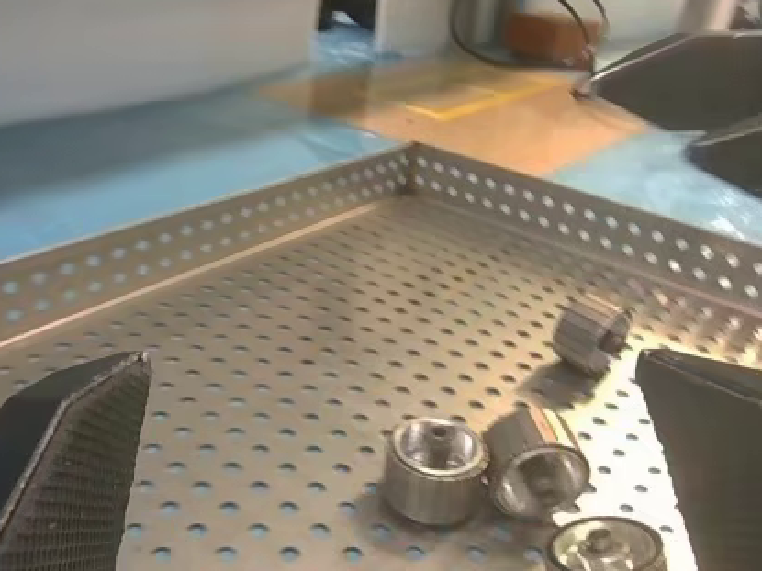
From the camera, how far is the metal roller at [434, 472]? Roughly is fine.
246 mm
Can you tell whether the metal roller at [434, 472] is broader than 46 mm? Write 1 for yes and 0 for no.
0
